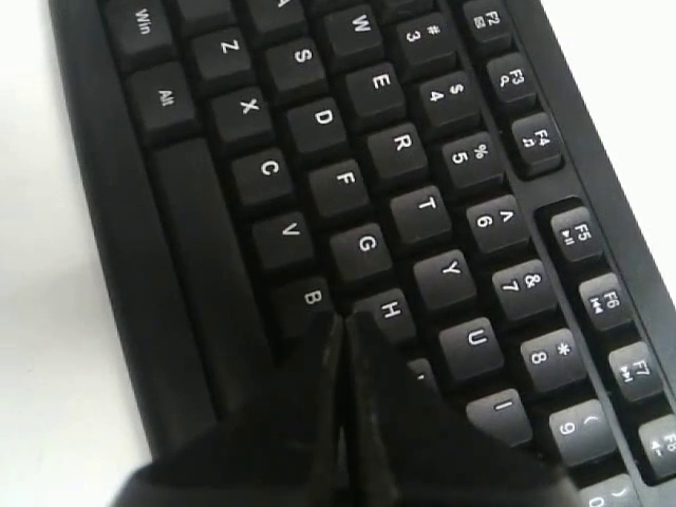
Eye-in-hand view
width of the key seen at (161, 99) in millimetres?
16 millimeters
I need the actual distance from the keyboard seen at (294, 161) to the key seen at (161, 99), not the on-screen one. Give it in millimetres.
41 millimeters
